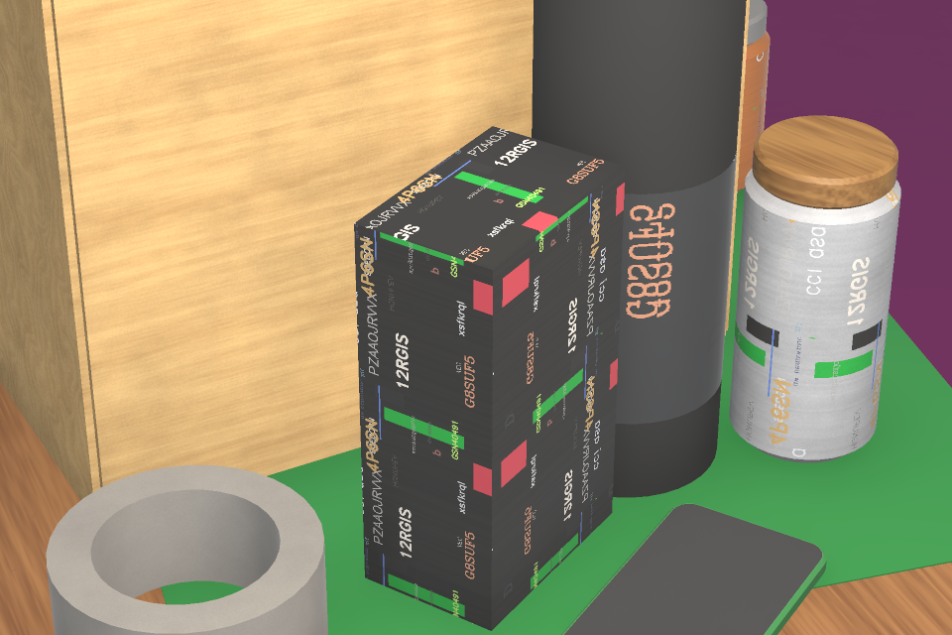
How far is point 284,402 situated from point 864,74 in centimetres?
228.0

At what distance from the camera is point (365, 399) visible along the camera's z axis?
96.5 cm

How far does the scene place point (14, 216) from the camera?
3.411ft

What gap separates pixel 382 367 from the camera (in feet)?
3.12

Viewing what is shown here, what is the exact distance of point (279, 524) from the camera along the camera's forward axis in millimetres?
969

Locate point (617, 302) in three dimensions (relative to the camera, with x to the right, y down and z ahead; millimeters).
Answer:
(59, -6, 994)

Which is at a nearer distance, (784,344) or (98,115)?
(98,115)

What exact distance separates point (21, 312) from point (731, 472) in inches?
12.98

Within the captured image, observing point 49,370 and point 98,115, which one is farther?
point 49,370

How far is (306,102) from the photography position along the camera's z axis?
995 millimetres

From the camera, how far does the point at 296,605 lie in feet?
3.06

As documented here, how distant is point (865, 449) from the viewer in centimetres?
109.7

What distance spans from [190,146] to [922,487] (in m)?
0.36

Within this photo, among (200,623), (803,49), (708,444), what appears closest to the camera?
(200,623)

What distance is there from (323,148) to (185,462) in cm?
15.7

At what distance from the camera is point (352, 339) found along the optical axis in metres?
1.07

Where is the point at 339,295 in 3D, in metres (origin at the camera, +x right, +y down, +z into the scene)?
(-0.060, -0.010, 1.051)

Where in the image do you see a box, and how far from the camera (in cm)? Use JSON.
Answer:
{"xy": [488, 371], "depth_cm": 91.8}
